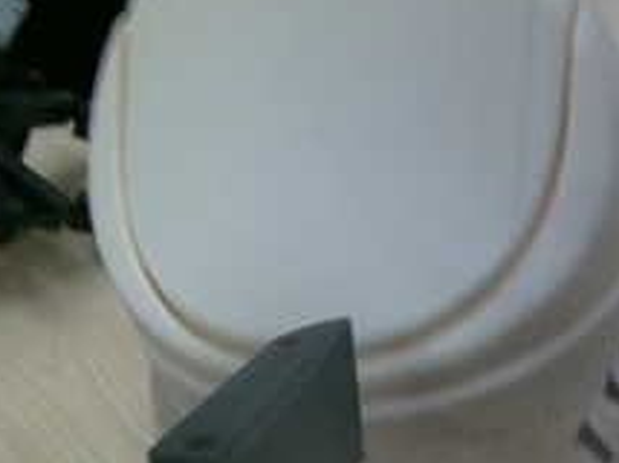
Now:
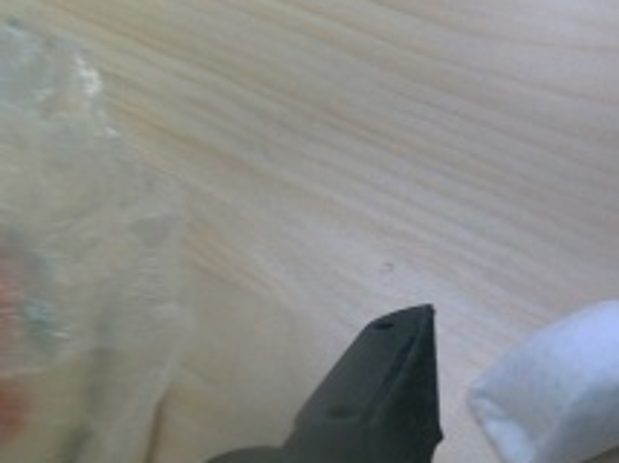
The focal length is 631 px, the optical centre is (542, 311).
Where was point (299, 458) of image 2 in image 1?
on the gripper
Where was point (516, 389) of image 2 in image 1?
out of view
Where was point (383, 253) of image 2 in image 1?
out of view
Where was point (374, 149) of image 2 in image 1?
out of view
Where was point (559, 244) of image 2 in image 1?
out of view
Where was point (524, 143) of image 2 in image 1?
out of view
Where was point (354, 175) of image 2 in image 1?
out of view
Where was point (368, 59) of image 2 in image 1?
out of view
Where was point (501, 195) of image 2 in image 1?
out of view
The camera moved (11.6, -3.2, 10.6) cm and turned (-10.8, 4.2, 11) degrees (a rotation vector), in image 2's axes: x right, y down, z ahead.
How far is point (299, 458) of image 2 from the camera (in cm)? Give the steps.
Same point in image 1: it moves with the camera, so can't triangulate
Estimated depth ≈ 6.9 cm
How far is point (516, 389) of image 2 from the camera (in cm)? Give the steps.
Same point in image 1: out of view, so can't triangulate
Estimated depth ≈ 14.0 cm
